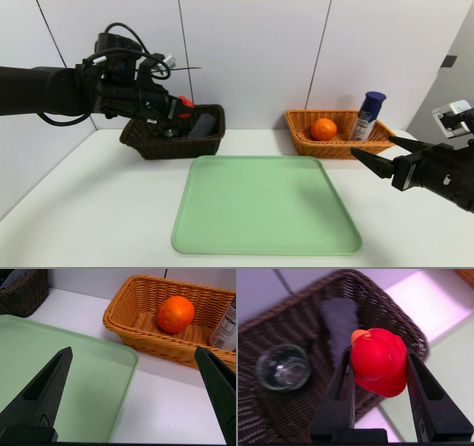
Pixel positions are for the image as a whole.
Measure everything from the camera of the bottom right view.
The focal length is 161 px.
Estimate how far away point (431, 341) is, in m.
0.317
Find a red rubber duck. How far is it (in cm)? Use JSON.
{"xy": [378, 363], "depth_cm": 9.7}
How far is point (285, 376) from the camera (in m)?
0.267
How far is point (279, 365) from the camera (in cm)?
27.0
